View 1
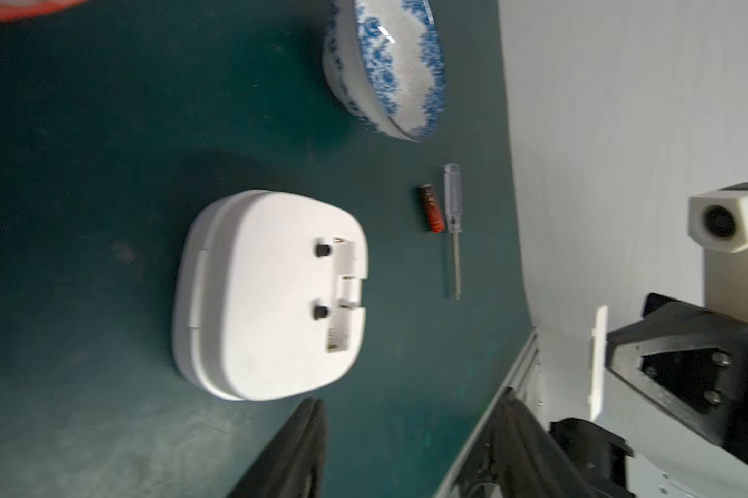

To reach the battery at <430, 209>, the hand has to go right.
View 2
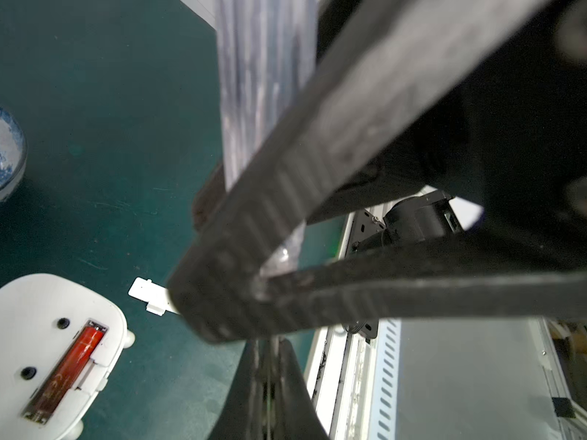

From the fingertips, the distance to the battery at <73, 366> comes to 160 millimeters.
